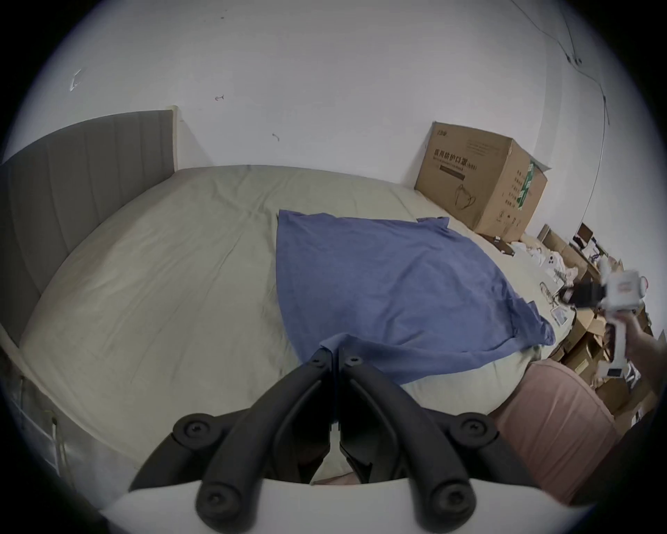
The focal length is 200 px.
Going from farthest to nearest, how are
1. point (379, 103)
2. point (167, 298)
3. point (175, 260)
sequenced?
point (379, 103) > point (175, 260) > point (167, 298)

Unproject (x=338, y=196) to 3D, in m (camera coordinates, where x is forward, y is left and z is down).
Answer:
(0.673, -0.015, -0.252)

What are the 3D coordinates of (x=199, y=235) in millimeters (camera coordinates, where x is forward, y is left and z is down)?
(349, 281, -68)

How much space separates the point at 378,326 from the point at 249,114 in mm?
1127

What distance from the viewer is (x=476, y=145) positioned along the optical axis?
69.1 centimetres

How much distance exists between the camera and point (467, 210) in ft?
2.666

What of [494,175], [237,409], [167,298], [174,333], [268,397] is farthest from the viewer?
[494,175]

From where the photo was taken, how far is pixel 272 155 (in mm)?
940

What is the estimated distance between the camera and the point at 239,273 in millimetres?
291

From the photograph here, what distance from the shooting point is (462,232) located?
0.695 metres

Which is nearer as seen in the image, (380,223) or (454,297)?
(454,297)

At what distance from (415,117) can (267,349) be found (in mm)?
1373

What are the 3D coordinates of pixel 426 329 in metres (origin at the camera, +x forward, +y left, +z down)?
(0.255, -0.132, 0.088)

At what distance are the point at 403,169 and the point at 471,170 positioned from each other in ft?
1.563

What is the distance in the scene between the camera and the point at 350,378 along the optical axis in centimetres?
7.8

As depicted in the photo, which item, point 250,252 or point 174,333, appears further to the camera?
point 250,252

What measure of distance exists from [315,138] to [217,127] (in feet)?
1.809

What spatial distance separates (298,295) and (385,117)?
1.163 m

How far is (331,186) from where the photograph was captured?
773 mm

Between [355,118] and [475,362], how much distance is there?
3.877 feet

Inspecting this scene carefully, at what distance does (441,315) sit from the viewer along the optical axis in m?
0.268

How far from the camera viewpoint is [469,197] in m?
0.794

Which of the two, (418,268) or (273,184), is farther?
(273,184)
